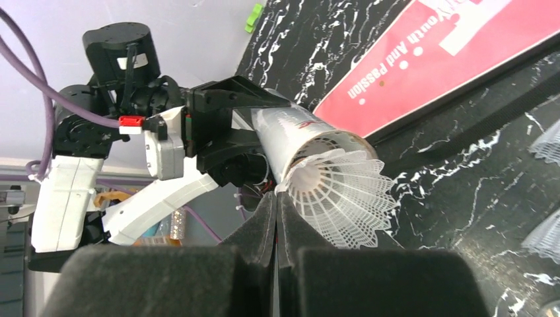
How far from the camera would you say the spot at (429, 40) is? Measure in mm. about 371 mm
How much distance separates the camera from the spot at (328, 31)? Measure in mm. about 517 mm
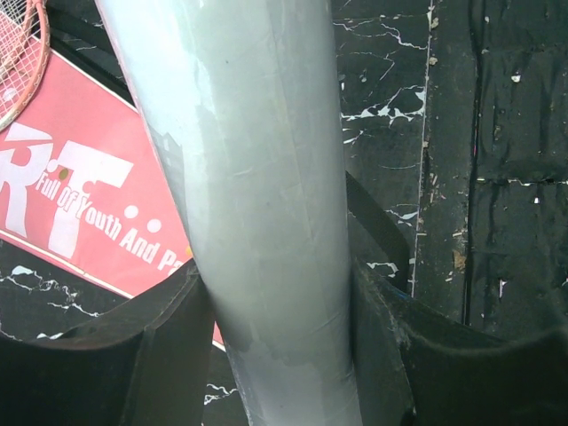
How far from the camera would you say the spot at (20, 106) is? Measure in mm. about 392 mm
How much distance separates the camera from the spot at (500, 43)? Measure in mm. about 283 mm
